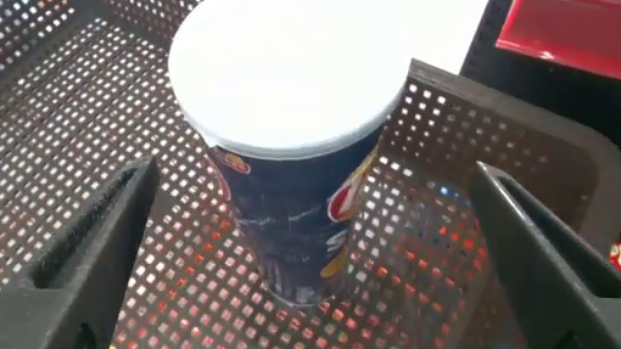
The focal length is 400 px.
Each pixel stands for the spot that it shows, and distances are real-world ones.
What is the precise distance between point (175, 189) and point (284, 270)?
0.155m

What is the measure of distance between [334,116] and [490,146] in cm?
20.8

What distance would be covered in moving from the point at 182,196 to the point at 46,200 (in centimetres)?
12.0

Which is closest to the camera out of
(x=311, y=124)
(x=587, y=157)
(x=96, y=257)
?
(x=96, y=257)

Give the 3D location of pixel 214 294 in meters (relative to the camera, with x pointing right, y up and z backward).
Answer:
(-0.075, -0.094, -0.306)

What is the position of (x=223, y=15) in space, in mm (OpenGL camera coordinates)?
(-34, 62, -157)

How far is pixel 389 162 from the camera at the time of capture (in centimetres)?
35.3

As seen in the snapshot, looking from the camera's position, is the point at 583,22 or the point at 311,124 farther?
the point at 583,22

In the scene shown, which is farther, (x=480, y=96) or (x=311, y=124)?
(x=480, y=96)

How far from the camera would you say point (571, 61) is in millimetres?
290

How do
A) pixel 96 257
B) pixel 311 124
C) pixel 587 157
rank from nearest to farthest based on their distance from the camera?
pixel 96 257, pixel 311 124, pixel 587 157

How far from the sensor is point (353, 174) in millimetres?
161

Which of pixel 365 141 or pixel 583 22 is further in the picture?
pixel 583 22

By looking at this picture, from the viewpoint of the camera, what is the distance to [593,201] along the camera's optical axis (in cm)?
26.9

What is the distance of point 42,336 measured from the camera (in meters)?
0.064

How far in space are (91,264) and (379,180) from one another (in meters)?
0.285

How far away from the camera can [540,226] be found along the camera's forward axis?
0.346 ft

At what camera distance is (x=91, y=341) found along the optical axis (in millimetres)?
80

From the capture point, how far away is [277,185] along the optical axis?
0.153 meters

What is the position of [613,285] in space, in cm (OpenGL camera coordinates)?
(6.3, -2.3, -8.8)

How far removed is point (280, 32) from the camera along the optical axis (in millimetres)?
153

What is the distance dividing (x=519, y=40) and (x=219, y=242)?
267 mm

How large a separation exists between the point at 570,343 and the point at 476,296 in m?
0.236
